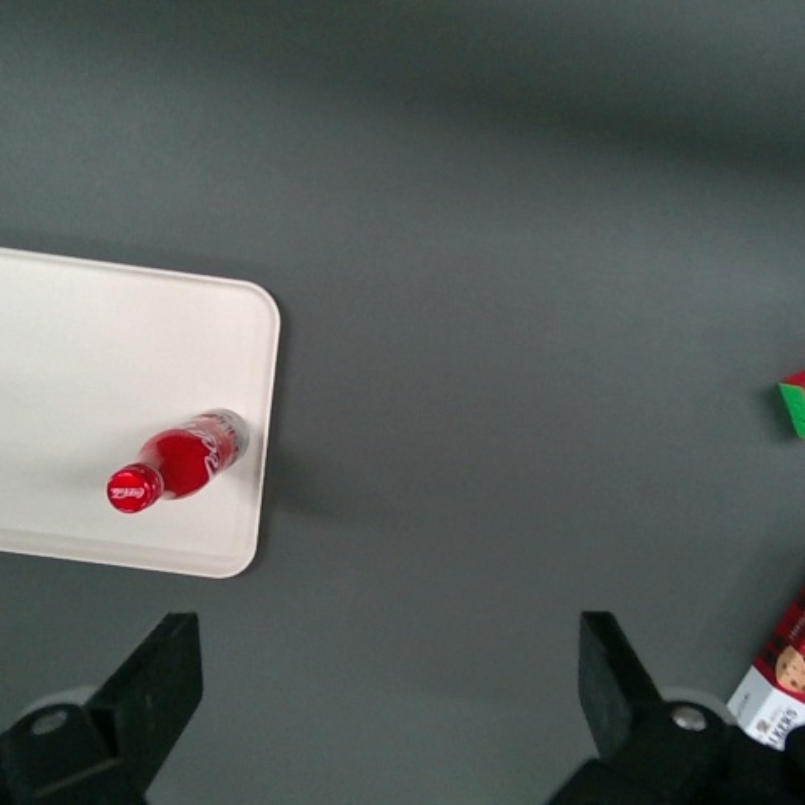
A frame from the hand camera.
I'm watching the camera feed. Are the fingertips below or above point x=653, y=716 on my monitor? Above.
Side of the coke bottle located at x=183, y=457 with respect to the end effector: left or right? Left.
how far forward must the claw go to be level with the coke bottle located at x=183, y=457 287 millimetres.
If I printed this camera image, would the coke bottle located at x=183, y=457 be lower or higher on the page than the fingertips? Higher.
